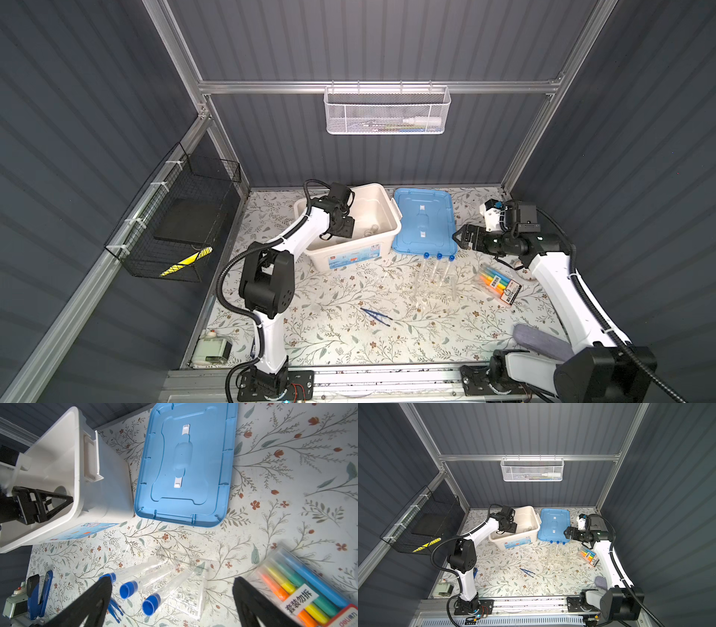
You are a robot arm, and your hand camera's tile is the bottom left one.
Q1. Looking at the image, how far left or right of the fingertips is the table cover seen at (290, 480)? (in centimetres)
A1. 22.4 cm to the right

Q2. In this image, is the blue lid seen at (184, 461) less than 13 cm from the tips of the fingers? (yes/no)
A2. No

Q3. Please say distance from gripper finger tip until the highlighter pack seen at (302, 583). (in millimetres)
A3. 233 mm

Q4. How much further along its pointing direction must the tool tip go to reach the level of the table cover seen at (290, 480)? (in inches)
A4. 6.7 in

